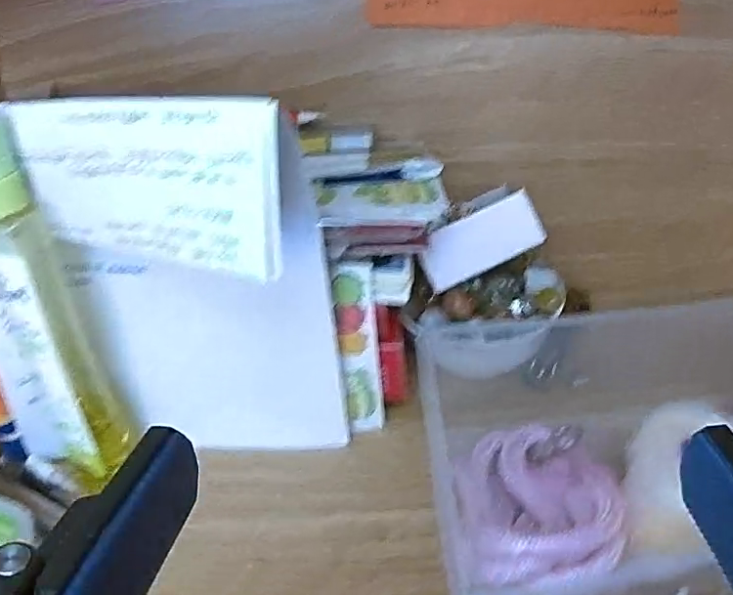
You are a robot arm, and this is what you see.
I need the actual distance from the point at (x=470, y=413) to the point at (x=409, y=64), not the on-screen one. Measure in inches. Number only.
8.7

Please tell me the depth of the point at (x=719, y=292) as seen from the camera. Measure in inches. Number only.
17.3

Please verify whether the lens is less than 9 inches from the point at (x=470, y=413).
No

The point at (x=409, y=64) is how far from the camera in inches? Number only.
14.0

